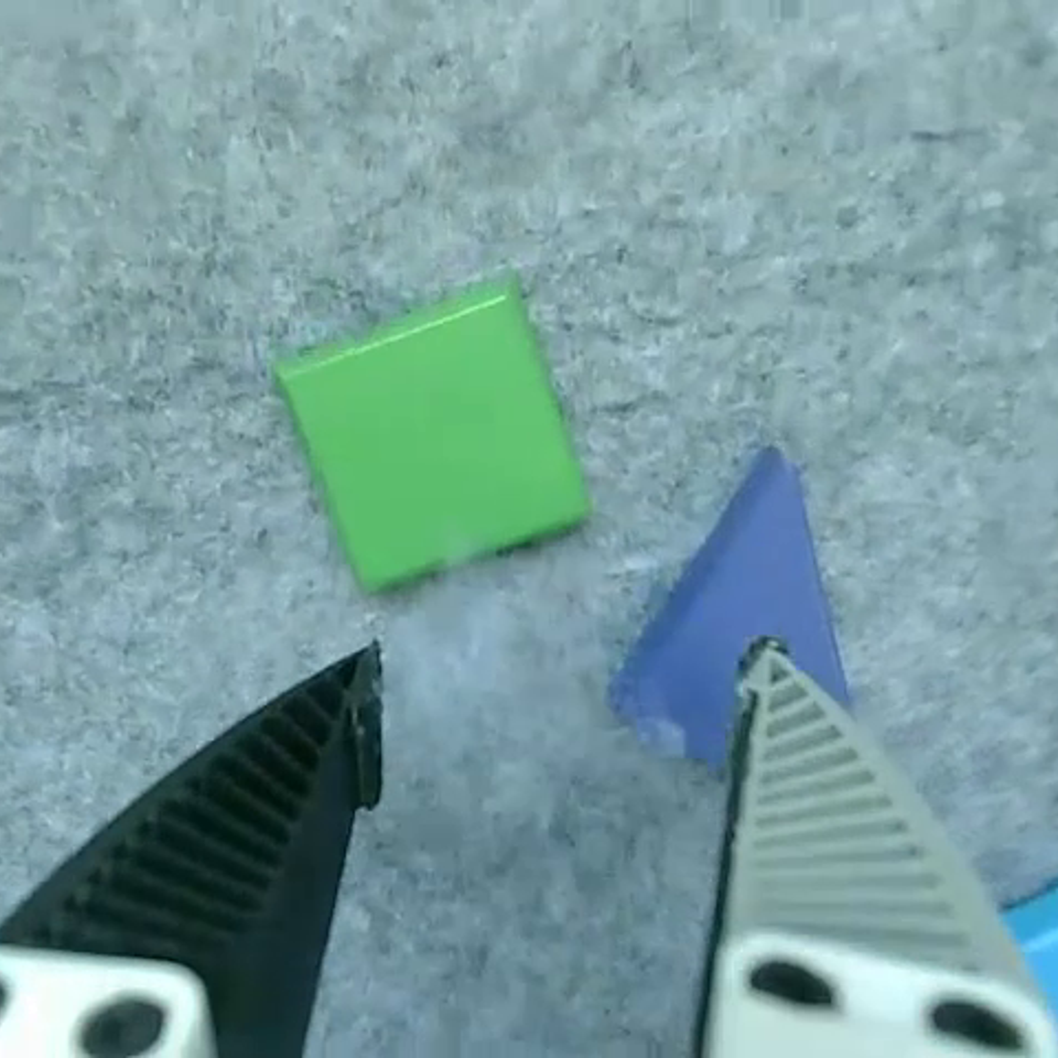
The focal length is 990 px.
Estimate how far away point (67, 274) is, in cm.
14.2
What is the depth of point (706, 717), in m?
0.15
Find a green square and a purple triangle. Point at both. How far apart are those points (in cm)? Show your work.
Green square: pixel (441, 457), depth: about 13.9 cm
Purple triangle: pixel (750, 585), depth: about 14.2 cm
Difference in the image plane: about 4.8 cm
Depth difference = 14.2 - 13.9 = 0.3 cm
Total distance = sqrt(difference in the image plane^2 + depth difference^2) = sqrt(4.8^2 + 0.3^2) = 4.8 cm
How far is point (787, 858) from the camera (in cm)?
8.8
